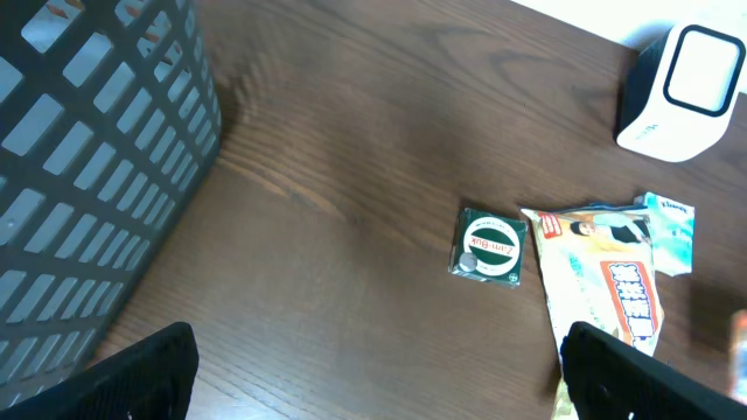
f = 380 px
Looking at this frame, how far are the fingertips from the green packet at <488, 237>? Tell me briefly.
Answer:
The green packet at <488, 237> sits 28.4 cm from the gripper's fingertips.
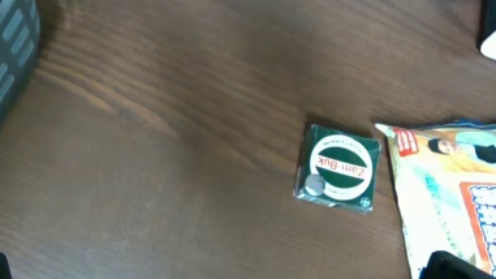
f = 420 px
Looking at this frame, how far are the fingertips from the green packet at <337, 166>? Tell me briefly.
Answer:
The green packet at <337, 166> sits 28.3 cm from the gripper's fingertips.
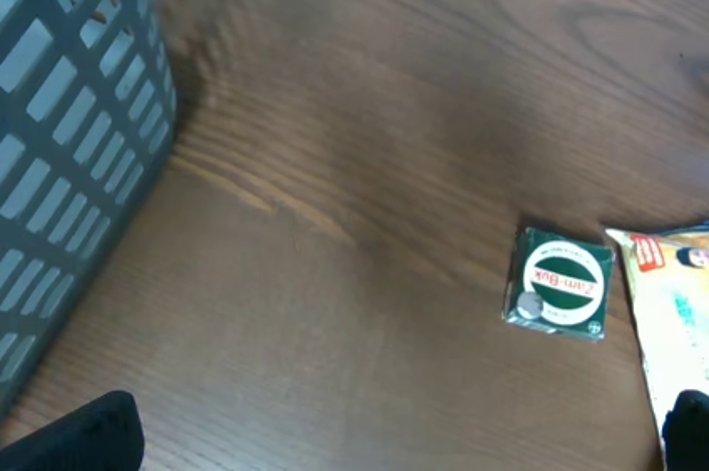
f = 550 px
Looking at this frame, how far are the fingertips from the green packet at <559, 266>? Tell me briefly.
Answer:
The green packet at <559, 266> sits 28.5 cm from the gripper's fingertips.
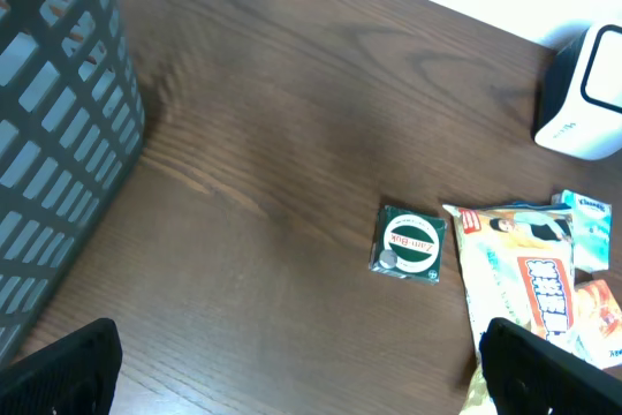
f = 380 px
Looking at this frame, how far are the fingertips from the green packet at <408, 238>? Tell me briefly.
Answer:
The green packet at <408, 238> sits 28.3 cm from the gripper's fingertips.
